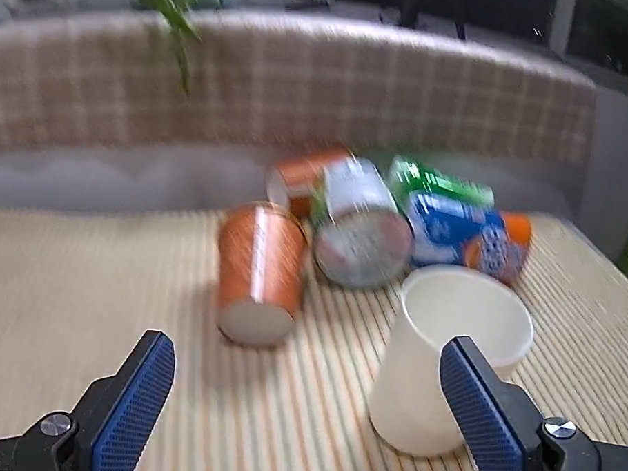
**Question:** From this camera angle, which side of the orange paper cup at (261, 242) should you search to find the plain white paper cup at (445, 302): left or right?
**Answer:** Right

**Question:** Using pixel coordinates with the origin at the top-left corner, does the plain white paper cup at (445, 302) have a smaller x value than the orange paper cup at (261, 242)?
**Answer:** No

